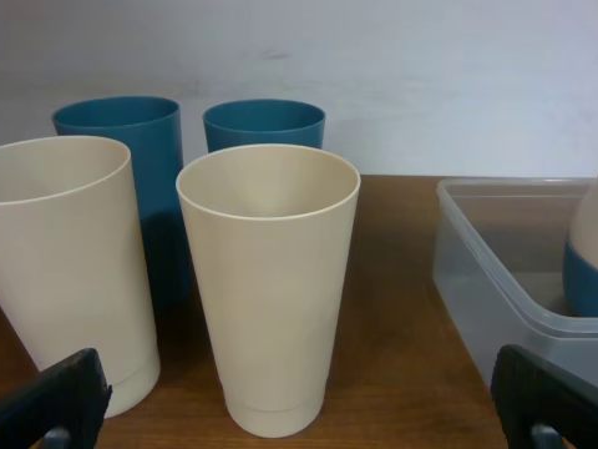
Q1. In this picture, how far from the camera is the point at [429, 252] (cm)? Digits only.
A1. 45

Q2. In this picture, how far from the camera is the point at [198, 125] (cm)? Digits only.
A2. 60

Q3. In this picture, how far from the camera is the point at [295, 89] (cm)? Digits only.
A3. 57

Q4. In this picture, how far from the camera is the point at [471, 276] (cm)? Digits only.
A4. 30

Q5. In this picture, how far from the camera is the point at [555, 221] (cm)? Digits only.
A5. 39

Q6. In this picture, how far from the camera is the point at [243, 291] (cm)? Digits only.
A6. 19

